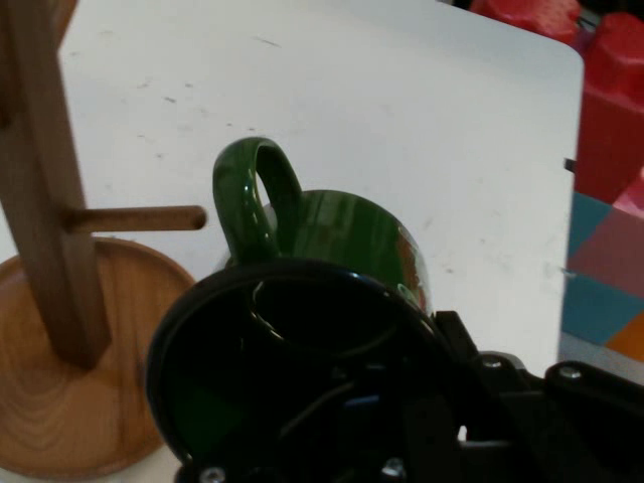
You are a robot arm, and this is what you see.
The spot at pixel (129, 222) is 6 inches above the tabletop.
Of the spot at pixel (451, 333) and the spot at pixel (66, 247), the spot at pixel (66, 247) is lower.
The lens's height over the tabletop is 14 inches.
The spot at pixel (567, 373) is 9 inches above the tabletop.
